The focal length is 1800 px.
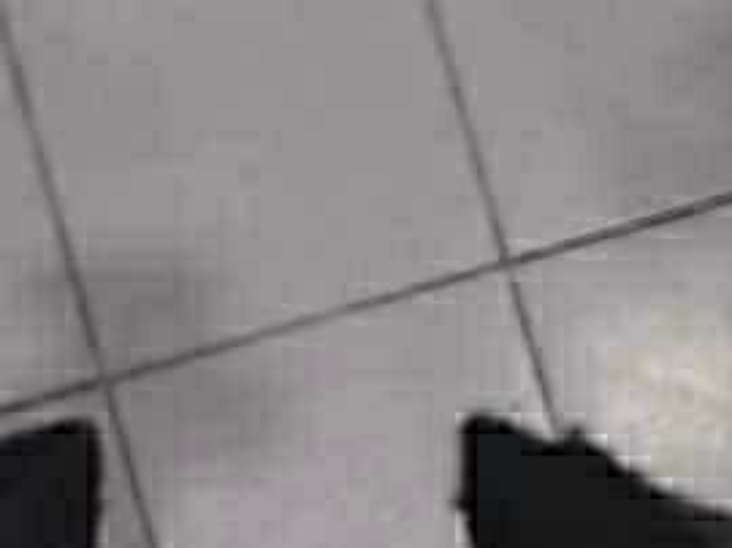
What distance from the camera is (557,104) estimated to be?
1.19 m

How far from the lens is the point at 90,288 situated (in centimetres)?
113.7

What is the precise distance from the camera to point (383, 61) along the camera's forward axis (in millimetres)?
1178

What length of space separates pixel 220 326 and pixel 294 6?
0.21 metres

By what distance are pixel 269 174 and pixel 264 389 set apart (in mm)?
138

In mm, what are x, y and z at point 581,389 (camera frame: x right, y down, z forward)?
(139, 75, 1168)

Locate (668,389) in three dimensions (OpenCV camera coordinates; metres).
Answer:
(0.196, 0.075, 1.174)

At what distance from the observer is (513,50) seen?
119.0 cm

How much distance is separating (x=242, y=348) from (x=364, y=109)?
174mm

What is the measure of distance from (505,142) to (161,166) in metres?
0.22

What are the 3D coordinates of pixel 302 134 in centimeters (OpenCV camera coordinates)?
(-4.1, -8.9, 116.6)

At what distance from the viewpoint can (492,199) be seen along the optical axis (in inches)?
46.31

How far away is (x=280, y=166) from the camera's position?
116.2 cm

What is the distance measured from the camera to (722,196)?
119.4 cm

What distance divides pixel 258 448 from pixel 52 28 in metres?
0.30

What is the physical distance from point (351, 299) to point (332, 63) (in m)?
0.15

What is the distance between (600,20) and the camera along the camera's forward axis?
1.20m

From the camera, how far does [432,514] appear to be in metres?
1.14
